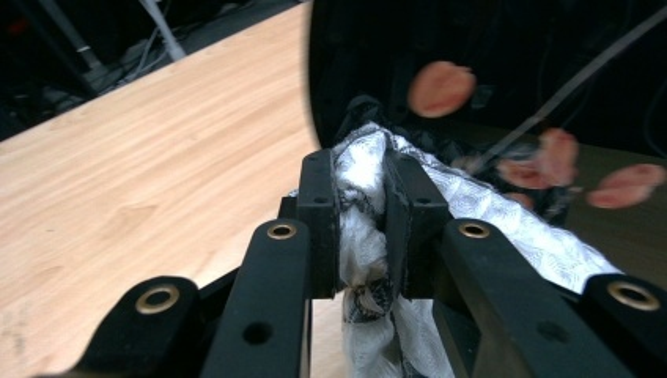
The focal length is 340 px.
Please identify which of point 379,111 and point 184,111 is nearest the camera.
point 379,111
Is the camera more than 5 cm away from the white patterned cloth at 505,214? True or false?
true
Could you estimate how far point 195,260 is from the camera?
20.4 cm
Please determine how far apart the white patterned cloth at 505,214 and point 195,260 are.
17.3 cm
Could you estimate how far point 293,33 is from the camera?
36.1 cm
